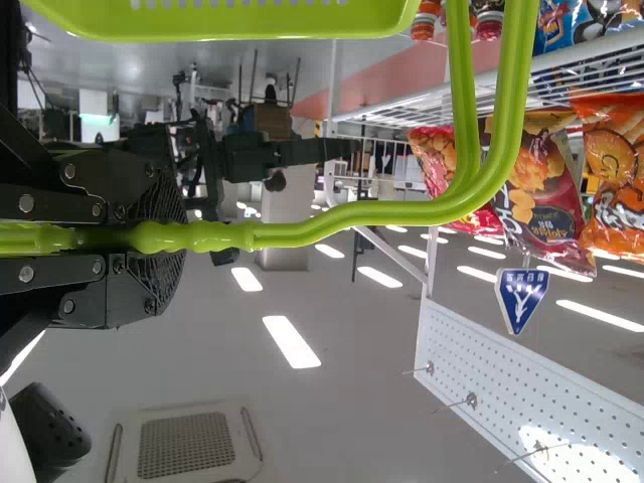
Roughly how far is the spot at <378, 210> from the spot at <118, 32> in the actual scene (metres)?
0.239 m
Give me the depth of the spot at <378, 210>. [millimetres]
146 mm
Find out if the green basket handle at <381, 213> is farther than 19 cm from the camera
nope
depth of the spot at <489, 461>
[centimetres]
233.0 cm
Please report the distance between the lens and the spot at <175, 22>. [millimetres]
266 mm
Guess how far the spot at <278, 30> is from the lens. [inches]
10.4 in
